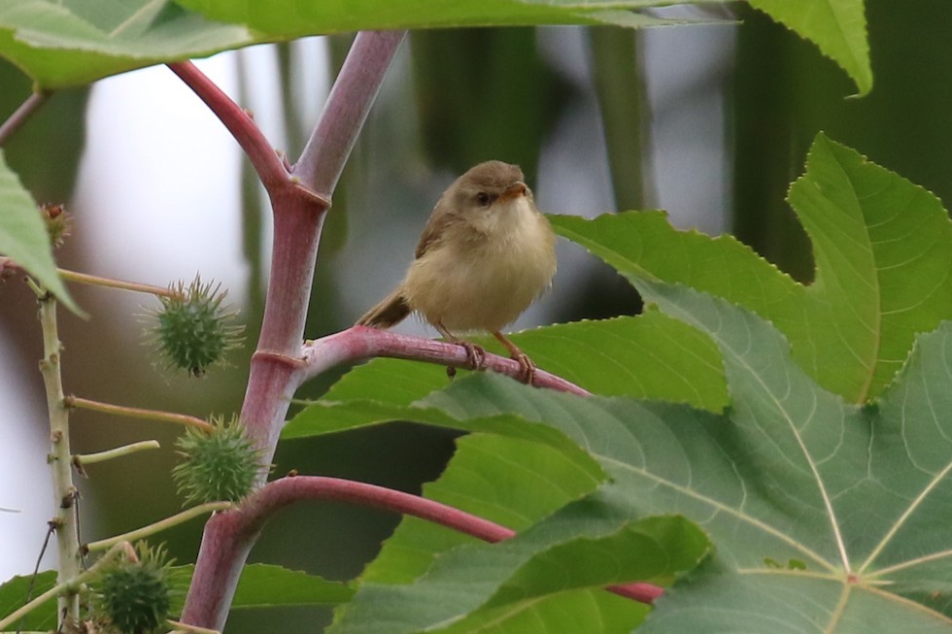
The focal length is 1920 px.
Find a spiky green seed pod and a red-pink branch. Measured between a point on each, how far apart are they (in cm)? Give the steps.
Spiky green seed pod: pixel (195, 326), depth ≈ 61.5 cm
Red-pink branch: pixel (362, 497), depth ≈ 59.1 cm
Offset in the image plane ≈ 7.6 cm
Depth offset = 61.5 - 59.1 = 2.4 cm
Distance = √(offset in the image plane² + depth offset²) = √(7.6² + 2.4²) = 8.0 cm
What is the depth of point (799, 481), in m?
0.623
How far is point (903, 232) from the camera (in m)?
0.700
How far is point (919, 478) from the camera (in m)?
0.630
